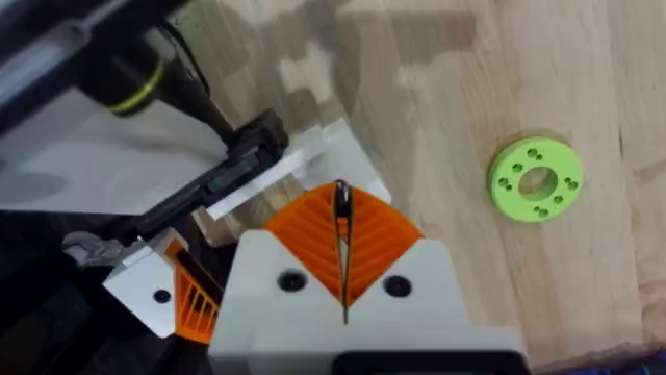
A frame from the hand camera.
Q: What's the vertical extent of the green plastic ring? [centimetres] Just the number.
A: 2
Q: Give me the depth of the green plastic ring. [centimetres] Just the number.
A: 38
